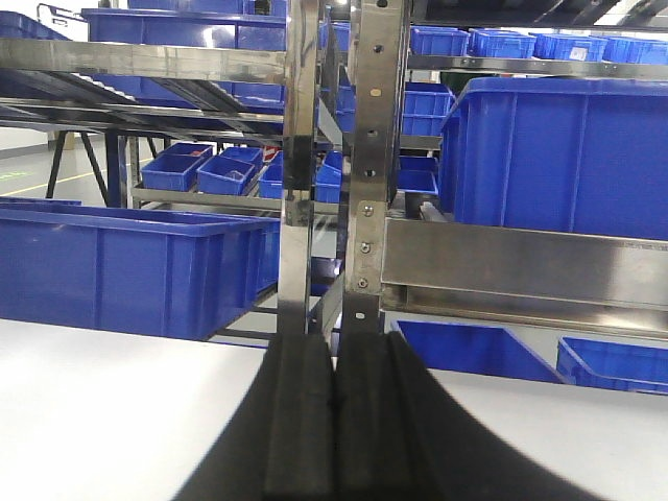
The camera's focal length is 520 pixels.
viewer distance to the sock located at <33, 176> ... Not in view
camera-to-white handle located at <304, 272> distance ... White handle not found
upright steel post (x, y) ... <371, 157>
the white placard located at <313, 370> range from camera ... No white placard in view
